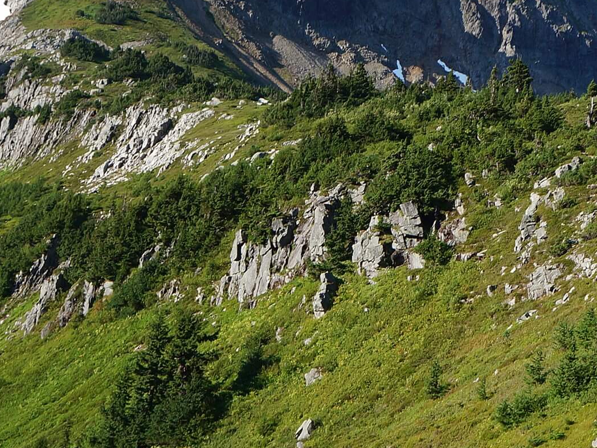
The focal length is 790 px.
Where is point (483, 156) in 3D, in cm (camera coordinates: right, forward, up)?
(1802, 7545, 655)

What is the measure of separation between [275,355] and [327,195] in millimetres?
19459

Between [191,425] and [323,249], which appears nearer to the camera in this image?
[191,425]

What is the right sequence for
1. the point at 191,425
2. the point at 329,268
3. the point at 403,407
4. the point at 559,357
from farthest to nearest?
1. the point at 329,268
2. the point at 191,425
3. the point at 403,407
4. the point at 559,357

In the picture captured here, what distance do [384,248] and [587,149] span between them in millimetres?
21654

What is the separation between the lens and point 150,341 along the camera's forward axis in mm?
68623

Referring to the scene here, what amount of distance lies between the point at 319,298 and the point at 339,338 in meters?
5.82

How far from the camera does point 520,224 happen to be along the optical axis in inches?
2450

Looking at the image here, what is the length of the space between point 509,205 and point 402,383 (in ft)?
72.7

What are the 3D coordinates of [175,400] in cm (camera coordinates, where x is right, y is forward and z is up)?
(-864, 6130, -1296)

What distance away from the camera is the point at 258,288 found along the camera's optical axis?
75.0 m

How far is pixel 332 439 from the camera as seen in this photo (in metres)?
49.9

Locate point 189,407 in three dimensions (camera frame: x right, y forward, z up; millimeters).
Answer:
(-7468, 60196, -13268)

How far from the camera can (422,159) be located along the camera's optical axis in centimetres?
7482

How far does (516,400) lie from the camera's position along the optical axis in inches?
1463

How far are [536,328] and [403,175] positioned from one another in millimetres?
27928

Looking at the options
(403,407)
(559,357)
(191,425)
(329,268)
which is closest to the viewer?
(559,357)

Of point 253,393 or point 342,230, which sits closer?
point 253,393

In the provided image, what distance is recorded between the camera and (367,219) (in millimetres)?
73087

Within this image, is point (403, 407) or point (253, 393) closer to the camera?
point (403, 407)

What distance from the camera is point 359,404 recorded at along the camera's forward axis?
52.4m

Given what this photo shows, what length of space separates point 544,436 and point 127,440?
35.2m

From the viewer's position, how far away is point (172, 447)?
58.7m
